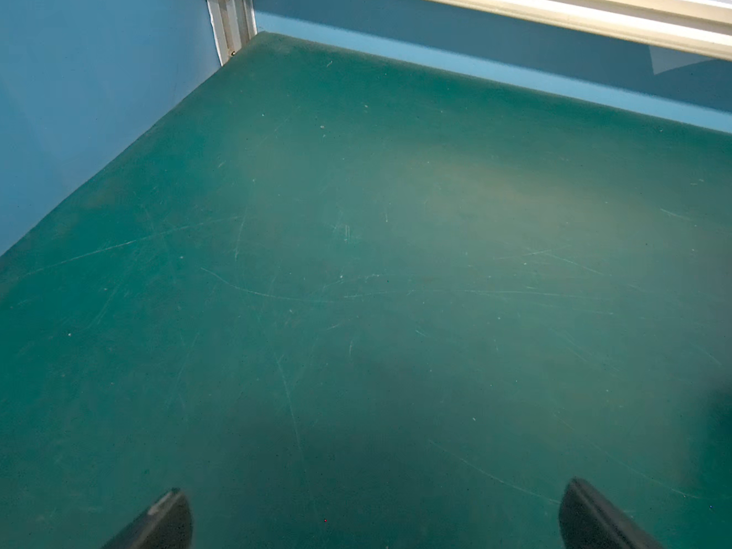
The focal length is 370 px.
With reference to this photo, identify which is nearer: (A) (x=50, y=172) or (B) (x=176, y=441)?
(B) (x=176, y=441)

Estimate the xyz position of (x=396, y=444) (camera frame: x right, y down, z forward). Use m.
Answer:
(0.013, 0.067, 0.156)

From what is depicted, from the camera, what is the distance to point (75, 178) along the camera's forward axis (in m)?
0.277

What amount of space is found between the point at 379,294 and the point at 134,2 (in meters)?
0.301

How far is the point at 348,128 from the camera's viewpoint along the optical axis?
0.941 feet

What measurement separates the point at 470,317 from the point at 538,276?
5.3 centimetres

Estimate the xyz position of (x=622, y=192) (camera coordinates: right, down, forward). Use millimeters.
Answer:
(188, -56, 266)

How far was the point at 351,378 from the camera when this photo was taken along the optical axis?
17.2 centimetres

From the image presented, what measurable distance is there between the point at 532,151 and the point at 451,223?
4.35 inches

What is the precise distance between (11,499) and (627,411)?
0.836ft

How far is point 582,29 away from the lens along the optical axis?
0.295 metres

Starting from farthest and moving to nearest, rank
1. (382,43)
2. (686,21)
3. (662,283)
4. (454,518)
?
(382,43) → (686,21) → (662,283) → (454,518)

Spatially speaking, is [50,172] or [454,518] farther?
[50,172]

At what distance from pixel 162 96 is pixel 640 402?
16.18 inches

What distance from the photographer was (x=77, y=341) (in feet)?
0.574

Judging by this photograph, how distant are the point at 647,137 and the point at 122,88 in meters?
0.438

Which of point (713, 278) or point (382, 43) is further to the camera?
point (382, 43)

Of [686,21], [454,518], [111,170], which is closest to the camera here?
[454,518]

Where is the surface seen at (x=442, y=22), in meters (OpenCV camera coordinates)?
(0.073, -0.225, 0.351)

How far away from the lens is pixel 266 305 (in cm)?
19.1

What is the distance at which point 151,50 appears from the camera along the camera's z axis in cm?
32.0

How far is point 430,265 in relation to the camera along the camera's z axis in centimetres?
21.3

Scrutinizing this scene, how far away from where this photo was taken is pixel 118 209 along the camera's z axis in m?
0.223
